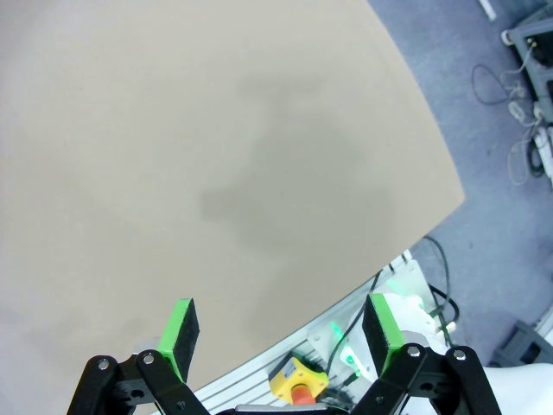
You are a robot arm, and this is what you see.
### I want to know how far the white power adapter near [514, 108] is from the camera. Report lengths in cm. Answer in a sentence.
That's 137.5 cm.

